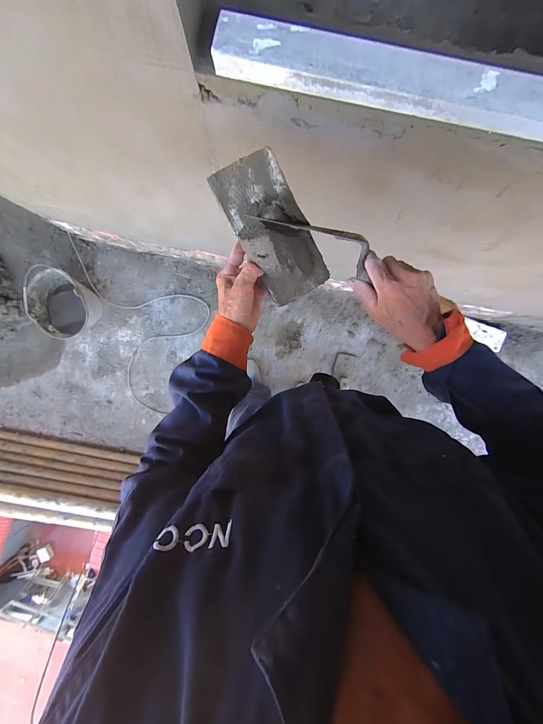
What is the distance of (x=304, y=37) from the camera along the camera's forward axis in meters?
0.330

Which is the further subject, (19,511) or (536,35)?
(536,35)

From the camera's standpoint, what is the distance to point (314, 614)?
0.467ft

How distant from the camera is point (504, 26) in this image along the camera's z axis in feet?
4.641

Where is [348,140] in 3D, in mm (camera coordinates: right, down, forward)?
(112, -322, 422)

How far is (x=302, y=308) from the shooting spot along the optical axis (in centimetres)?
138.2

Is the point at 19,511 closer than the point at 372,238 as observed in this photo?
No

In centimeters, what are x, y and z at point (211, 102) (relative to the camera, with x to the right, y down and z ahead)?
(-8.2, -35.7, 40.1)

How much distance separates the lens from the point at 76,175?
0.701m

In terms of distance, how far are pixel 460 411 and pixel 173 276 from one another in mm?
1296

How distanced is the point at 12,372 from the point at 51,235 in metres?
0.677

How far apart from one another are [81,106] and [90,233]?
875 mm

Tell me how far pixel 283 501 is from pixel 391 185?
1.779ft

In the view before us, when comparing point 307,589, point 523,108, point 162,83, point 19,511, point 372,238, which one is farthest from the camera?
point 19,511

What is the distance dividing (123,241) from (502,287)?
1.421 meters

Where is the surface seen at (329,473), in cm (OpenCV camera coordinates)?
(5.0, 9.7, 25.1)

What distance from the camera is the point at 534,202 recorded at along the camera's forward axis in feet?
1.587

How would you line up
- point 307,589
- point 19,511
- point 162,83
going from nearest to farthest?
point 307,589 → point 162,83 → point 19,511

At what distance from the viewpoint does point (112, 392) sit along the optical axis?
1.395 m

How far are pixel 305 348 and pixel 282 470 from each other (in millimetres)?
1152

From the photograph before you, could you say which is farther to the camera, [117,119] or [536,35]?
[536,35]

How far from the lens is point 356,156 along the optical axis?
449 mm

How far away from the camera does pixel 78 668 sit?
17.1cm
